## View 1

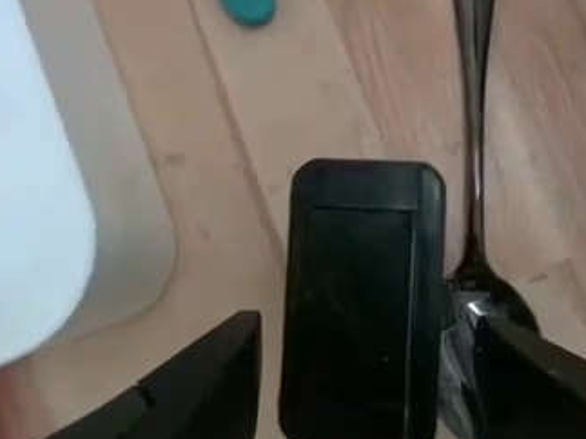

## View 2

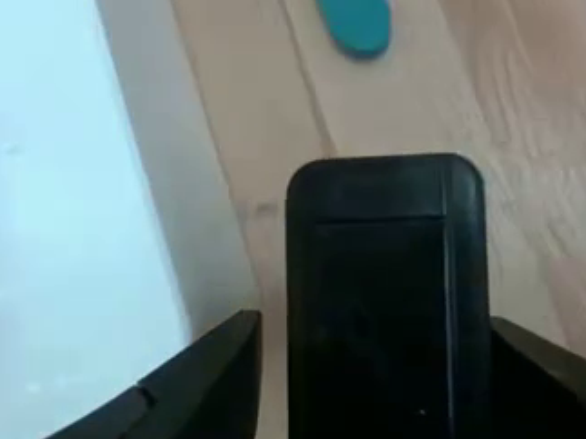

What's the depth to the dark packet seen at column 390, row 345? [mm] 86 millimeters
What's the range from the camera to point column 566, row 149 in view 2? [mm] 164 millimeters
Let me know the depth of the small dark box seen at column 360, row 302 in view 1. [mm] 113 millimeters
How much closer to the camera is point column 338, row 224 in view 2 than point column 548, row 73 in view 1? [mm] 107 millimeters
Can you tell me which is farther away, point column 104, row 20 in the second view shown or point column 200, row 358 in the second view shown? Point column 104, row 20 in the second view shown
